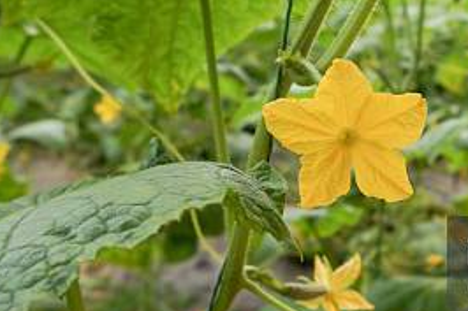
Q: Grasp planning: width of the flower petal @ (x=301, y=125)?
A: 17 millimeters.
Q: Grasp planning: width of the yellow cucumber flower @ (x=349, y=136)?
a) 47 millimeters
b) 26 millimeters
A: a
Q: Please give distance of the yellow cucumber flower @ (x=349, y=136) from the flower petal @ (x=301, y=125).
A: 19 millimeters.
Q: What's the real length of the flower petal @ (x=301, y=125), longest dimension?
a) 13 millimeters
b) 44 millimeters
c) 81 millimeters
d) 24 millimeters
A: d
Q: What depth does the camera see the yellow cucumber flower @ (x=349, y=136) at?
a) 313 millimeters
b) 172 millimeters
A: a
